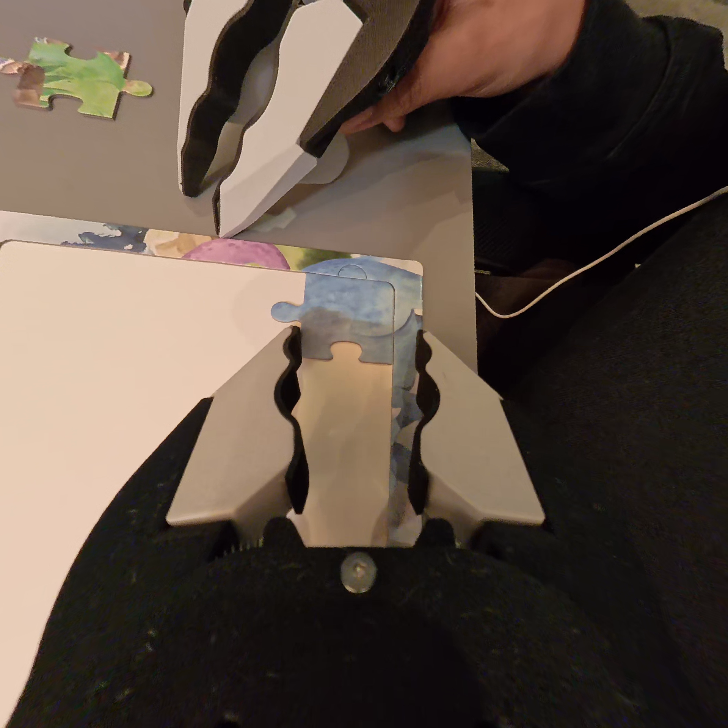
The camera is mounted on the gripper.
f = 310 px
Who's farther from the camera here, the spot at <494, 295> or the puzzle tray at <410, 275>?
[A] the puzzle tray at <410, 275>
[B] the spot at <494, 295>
[B]

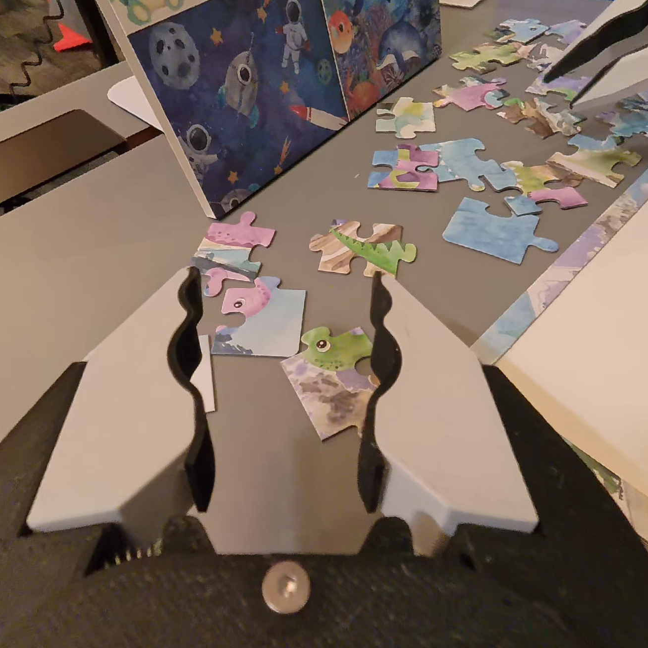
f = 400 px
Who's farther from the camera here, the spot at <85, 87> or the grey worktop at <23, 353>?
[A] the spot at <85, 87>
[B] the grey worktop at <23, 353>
[A]

